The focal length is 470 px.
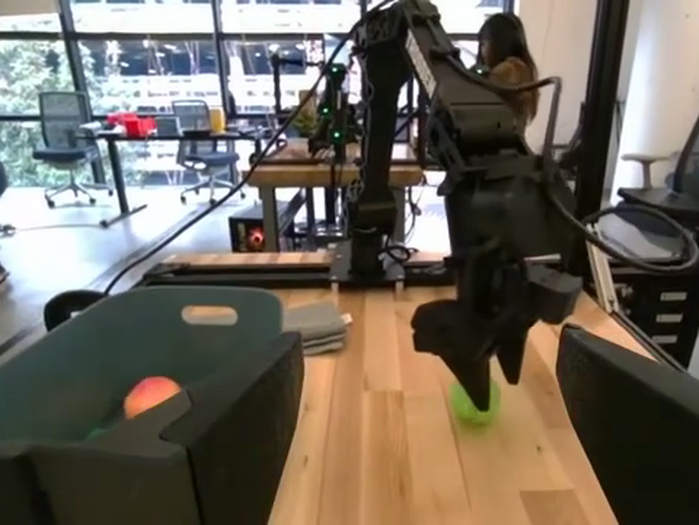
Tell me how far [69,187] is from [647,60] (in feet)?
15.446

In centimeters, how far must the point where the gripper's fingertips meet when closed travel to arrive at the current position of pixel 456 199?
33.6

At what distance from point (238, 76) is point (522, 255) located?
3907mm

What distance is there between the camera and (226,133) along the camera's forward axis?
11.636 feet

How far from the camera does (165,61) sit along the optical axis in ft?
12.676

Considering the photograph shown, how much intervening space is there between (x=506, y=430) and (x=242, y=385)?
443 millimetres

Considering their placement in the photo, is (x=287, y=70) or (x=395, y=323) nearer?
(x=395, y=323)

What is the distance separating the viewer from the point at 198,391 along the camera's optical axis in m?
0.076

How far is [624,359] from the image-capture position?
8.3cm

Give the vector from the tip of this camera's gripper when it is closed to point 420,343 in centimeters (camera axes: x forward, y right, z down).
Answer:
(29.9, 4.4, 5.0)

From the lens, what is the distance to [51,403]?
40.8cm

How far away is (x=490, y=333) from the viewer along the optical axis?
1.283ft

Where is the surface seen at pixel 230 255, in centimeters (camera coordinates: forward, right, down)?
(97.5, -23.8, -1.3)

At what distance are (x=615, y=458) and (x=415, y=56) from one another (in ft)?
1.598

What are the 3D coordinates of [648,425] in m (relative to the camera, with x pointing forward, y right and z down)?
(0.070, 0.047, 0.026)

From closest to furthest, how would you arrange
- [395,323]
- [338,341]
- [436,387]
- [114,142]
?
[436,387] < [338,341] < [395,323] < [114,142]

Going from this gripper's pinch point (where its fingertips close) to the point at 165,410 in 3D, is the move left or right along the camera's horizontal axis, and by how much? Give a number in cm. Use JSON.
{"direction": "left", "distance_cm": 4.4}

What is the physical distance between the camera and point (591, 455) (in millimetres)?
87

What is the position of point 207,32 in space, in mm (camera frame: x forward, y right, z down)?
(3769, -1103, -1793)

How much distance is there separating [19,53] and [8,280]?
2.064 metres

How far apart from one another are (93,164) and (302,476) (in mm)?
4263

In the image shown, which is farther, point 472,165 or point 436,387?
point 436,387

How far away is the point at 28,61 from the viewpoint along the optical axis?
154.26 inches

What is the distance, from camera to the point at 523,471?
15.94 inches

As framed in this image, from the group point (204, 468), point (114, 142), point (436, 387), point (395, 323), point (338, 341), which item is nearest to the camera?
point (204, 468)

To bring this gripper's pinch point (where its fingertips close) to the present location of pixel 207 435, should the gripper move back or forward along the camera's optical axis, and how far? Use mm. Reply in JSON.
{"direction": "back", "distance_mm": 44}
